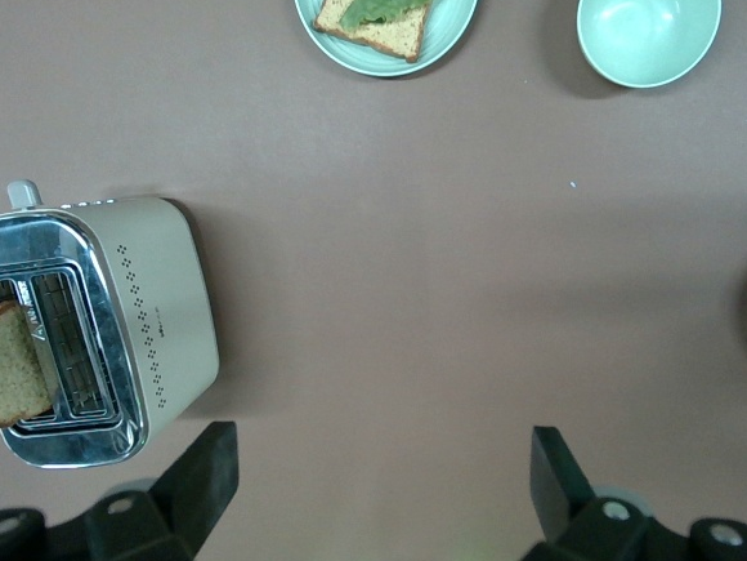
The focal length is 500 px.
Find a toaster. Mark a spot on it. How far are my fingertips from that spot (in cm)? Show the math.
Where the fingertips would meet: pixel (384, 453), depth ≈ 16.4 cm
Toaster: pixel (104, 277), depth ≈ 44.1 cm
Ahead = object depth - fingertip depth = 44.1 - 16.4 = 27.7 cm
Right of the fingertips ≈ -26.7 cm
Down from the fingertips ≈ -5.1 cm
Total distance = √(ahead² + right² + down²) = √(27.7² + (-26.7)² + (-5.1)²) = 38.8 cm
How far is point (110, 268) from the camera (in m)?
0.448
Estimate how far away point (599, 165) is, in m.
0.558
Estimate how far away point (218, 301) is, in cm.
62.2
